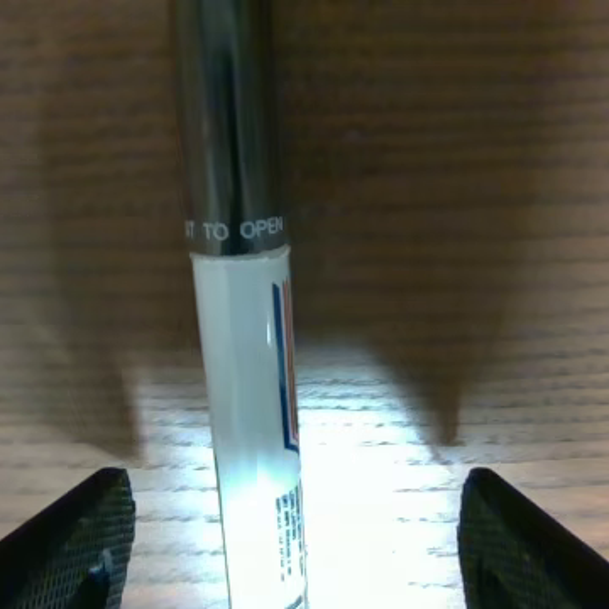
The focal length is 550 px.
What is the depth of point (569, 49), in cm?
8.2
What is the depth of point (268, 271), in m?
0.079
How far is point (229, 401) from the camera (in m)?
0.082
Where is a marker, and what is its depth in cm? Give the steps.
Position in the image: (237, 229)
Endpoints: (198, 307), (290, 300)
Span in pixels = √((290 − 198)² + (307 − 300)²) = 92 px
Actual span ≈ 1.4 cm
Distance from the camera = focal length × actual span ÷ span in pixels = 550 × 1.4 ÷ 92 = 8.4 cm
